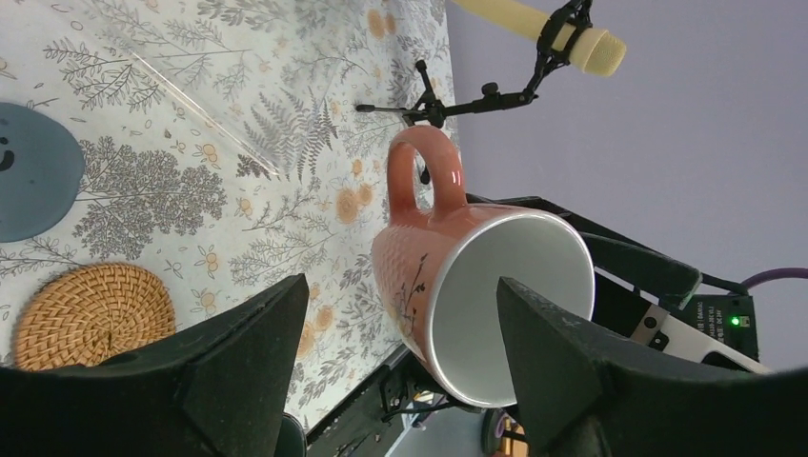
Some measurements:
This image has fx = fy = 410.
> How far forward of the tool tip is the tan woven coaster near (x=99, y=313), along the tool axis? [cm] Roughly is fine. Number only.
6
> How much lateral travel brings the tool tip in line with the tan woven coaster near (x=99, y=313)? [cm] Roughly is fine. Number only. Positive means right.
-21
